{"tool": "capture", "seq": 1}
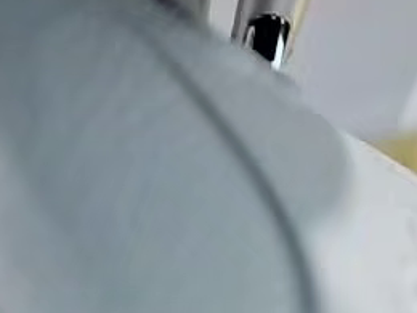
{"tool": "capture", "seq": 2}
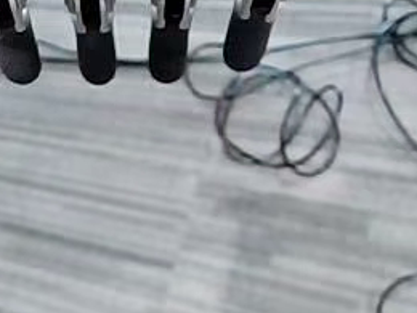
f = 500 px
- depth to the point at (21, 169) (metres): 0.75
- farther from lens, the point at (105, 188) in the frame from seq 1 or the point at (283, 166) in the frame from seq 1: point at (283, 166) in the frame from seq 1
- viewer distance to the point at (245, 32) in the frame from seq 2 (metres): 0.17
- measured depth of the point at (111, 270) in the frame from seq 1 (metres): 0.07
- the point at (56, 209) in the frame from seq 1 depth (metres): 0.06
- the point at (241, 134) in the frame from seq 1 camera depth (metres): 0.09
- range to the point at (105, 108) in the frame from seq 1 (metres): 0.07
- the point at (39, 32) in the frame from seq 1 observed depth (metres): 0.07
